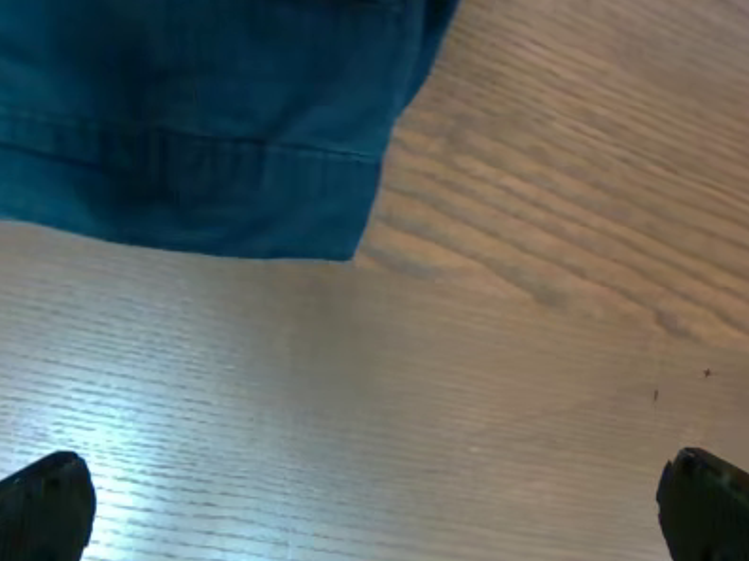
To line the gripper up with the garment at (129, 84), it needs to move 3.0 in to the left.
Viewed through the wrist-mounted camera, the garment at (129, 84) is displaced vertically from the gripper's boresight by 1.6 in up.
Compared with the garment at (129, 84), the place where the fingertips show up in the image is lower.
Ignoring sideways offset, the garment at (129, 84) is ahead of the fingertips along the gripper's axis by 4.8 in.
